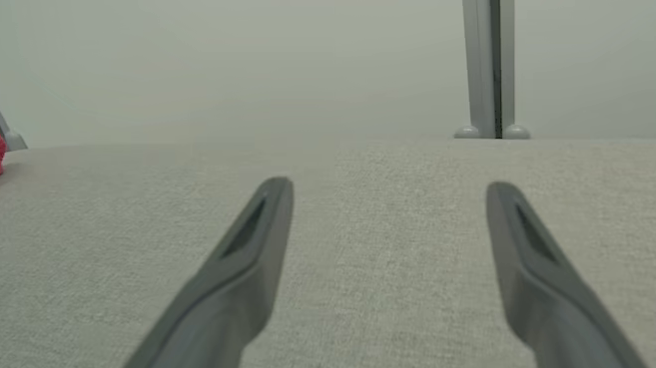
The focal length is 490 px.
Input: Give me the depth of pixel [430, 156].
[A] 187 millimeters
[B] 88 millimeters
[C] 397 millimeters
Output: C
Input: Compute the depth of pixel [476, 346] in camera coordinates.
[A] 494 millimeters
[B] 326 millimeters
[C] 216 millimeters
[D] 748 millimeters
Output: C
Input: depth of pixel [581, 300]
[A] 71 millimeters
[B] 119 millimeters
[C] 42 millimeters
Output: A
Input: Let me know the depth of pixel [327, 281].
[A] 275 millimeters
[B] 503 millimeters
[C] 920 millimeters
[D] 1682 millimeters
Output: A
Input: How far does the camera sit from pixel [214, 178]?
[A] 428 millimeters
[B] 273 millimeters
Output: A
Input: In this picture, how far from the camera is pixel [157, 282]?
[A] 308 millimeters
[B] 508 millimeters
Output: A
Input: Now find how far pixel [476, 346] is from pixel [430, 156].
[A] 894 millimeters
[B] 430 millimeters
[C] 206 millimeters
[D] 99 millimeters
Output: C
